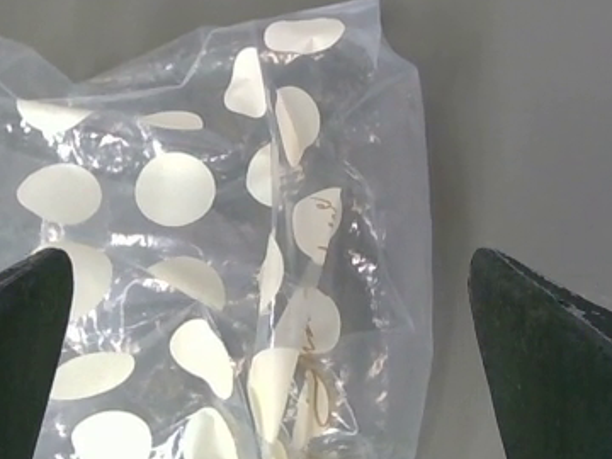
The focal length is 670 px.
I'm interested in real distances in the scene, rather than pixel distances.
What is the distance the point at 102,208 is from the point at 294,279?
0.074m

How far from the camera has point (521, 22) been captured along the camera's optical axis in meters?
0.276

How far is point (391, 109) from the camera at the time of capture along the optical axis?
0.288 meters

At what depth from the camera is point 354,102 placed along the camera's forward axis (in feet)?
0.949

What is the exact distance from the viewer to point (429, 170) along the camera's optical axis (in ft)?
0.939

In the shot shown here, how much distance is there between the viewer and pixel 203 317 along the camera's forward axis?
22.4 cm

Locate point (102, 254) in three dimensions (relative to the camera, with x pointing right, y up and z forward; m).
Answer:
(-0.069, -0.008, 0.224)

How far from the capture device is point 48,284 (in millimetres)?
133

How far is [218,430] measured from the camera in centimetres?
24.0

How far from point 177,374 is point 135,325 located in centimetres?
2.4

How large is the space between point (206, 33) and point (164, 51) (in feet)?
0.081

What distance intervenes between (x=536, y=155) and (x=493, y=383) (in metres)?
0.163

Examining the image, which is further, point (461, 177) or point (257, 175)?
point (461, 177)

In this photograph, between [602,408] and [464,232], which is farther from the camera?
[464,232]

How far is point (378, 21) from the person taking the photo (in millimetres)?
275

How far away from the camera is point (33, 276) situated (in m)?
0.125

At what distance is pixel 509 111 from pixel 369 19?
70 millimetres

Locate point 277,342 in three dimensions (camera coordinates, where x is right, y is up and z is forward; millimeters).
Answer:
(-9, -36, 219)

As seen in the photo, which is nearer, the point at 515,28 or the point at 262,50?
the point at 262,50

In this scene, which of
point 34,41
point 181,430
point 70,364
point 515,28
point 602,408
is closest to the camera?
point 602,408

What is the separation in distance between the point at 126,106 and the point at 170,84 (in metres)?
0.023

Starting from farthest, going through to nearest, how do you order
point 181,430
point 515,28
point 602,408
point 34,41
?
point 34,41 > point 515,28 > point 181,430 > point 602,408

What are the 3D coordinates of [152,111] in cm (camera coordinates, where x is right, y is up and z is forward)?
(-7.0, 5.4, 29.9)
